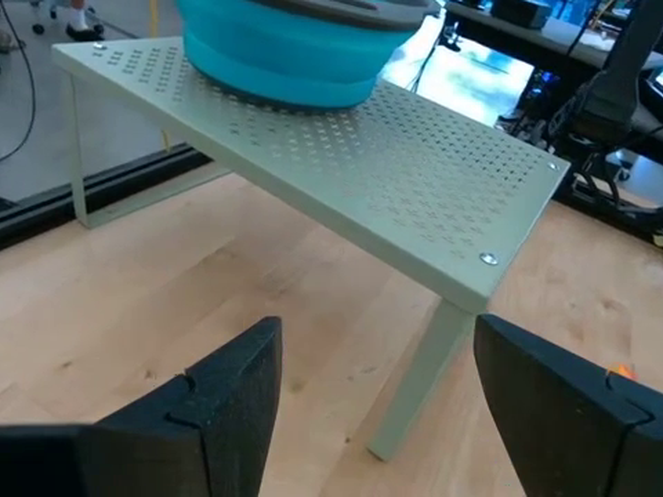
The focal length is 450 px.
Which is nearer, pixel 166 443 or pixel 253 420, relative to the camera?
pixel 166 443

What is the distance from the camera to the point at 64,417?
26.0 centimetres

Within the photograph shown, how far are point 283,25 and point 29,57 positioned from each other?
3.103 metres

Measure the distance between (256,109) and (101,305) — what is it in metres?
0.183

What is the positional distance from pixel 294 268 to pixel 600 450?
0.357m

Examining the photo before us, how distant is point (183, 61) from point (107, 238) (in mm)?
165

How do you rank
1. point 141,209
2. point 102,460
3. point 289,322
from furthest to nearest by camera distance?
point 141,209 > point 289,322 > point 102,460

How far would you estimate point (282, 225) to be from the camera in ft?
1.509

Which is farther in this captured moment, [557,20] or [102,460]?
[557,20]

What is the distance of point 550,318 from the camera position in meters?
0.441

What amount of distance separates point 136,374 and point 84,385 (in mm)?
30

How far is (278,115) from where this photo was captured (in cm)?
29.6

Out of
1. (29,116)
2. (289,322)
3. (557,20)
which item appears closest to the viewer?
(289,322)

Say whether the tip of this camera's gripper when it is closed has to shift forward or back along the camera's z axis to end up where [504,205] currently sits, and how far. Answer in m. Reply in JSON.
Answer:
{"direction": "forward", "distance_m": 0.156}

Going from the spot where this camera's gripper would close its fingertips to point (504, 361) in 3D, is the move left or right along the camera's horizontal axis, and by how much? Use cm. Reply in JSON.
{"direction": "right", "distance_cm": 2.4}

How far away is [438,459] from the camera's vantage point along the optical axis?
0.964 ft

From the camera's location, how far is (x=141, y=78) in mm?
285

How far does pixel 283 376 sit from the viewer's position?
31.8 cm

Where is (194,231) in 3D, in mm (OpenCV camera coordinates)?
(-129, -16, 421)

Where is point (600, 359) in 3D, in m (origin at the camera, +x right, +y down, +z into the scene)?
(0.250, 0.103, 0.409)

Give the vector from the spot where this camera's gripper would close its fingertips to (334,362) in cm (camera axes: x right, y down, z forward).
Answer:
(-0.8, 6.6, 22.8)

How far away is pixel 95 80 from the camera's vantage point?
11.05 inches

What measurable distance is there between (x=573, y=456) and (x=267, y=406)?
5.5cm

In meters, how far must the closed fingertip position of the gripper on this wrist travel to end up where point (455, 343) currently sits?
0.117

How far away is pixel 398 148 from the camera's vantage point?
0.294 metres

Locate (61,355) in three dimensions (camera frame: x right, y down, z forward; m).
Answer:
(-0.176, 0.070, 0.291)
